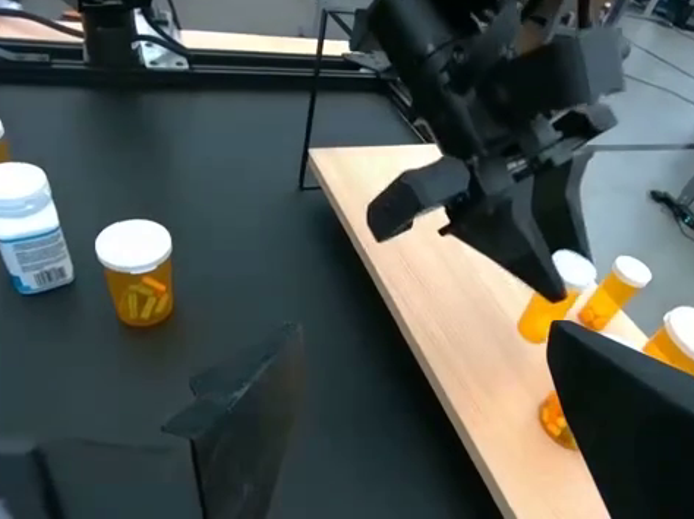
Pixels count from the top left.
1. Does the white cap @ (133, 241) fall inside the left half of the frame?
yes
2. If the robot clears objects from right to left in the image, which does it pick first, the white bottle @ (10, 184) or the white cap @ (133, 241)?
the white cap
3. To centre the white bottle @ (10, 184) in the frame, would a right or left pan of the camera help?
left
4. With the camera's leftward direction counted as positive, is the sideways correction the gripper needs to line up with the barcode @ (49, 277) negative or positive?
positive
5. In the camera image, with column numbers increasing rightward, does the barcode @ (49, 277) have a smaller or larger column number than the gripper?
smaller
